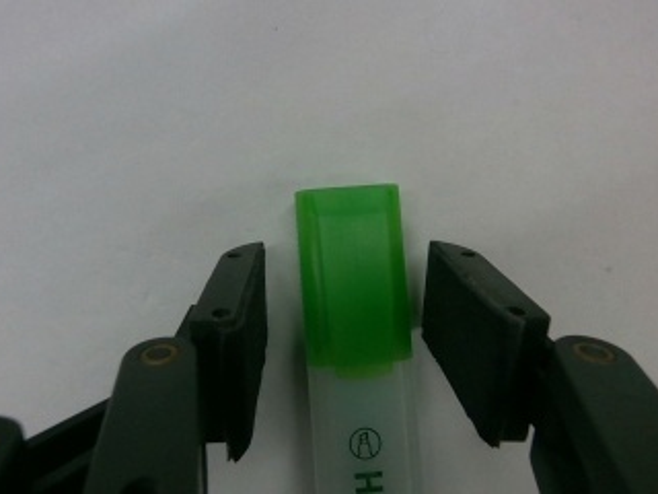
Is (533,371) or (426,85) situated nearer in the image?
(533,371)

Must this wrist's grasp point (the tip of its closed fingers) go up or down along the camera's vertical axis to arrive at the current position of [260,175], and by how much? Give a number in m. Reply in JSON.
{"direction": "up", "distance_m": 0.027}

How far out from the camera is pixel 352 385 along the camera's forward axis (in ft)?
0.306

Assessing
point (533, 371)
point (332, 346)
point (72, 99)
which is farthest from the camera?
point (72, 99)

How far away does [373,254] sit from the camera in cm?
9.2

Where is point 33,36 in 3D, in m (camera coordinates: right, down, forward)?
(-0.078, -0.056, 0.114)

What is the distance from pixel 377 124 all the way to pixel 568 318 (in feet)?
0.249

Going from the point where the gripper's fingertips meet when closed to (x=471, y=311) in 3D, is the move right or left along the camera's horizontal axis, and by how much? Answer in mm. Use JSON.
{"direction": "right", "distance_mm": 20}

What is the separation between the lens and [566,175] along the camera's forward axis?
12.7 cm

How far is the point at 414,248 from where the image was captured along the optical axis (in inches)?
4.73

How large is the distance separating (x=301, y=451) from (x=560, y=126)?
0.376ft

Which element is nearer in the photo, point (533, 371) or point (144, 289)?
point (533, 371)

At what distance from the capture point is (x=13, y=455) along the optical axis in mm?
51

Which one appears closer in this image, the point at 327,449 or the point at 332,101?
the point at 327,449

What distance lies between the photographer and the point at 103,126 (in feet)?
0.380

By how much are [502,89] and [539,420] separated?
3.64 inches

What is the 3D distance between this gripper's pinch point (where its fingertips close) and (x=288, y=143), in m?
0.039

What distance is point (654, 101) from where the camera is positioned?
0.129 metres

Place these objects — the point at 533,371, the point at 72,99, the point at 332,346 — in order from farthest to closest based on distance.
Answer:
the point at 72,99 → the point at 332,346 → the point at 533,371

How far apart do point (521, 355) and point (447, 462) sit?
0.232 feet

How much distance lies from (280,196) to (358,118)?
0.030 meters

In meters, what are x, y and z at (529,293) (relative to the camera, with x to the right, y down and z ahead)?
(0.055, 0.013, 0.126)

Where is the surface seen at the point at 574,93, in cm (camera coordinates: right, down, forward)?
(6.9, -4.3, 12.7)

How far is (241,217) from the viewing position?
119mm

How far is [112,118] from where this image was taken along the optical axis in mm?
116

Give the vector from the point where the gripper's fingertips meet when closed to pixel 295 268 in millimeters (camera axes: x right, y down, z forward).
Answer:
(-14, -2, 4)
